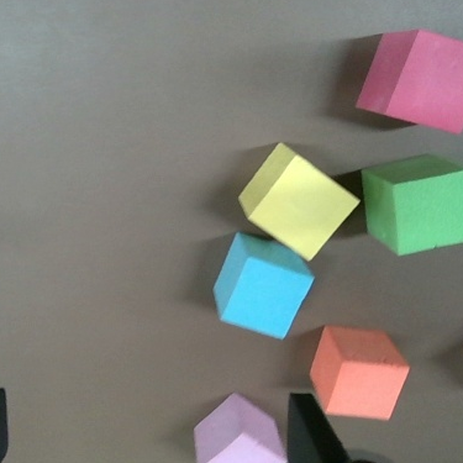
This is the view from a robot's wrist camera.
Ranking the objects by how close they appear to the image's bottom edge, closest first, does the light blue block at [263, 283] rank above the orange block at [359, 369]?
no
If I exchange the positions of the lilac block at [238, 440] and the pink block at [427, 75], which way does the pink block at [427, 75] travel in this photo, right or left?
left
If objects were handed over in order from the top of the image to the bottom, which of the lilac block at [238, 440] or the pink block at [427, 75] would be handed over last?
the lilac block
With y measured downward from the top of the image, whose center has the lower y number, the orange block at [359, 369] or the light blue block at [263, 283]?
the light blue block
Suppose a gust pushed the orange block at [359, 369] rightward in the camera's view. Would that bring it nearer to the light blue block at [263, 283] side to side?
no
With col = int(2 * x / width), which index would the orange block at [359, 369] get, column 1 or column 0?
column 1
